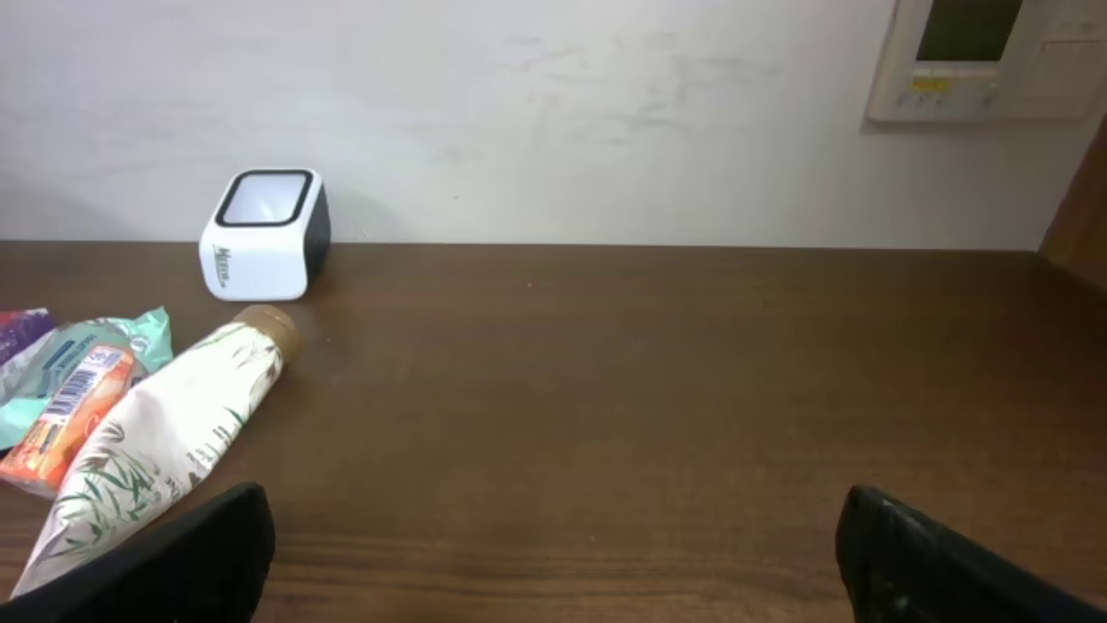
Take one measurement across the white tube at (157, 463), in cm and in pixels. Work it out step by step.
Real size ~ 5.5 cm
Edge pixels: (106, 417), (189, 492)
Apparent size = sqrt((189 - 106)**2 + (492 - 417)**2) = 112 px
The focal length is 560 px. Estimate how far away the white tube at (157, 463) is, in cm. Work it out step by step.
Depth = focal length * real size / apparent size = 560 * 5.5 / 112 = 27.5 cm
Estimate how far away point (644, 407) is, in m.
0.389
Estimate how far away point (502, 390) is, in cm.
40.2
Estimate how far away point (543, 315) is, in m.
0.497
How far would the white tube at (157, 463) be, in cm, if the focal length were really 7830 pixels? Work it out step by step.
Depth = focal length * real size / apparent size = 7830 * 5.5 / 112 = 384.5 cm
